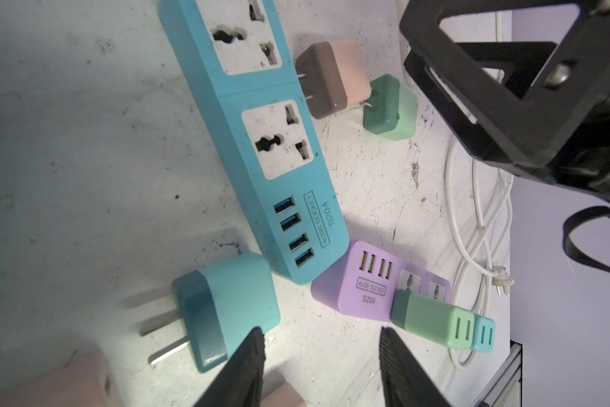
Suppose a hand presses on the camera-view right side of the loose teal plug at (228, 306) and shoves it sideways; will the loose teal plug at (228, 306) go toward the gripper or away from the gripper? Away from the gripper.
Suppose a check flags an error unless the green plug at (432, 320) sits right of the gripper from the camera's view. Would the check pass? Yes.
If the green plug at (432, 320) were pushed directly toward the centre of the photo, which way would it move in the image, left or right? Left.
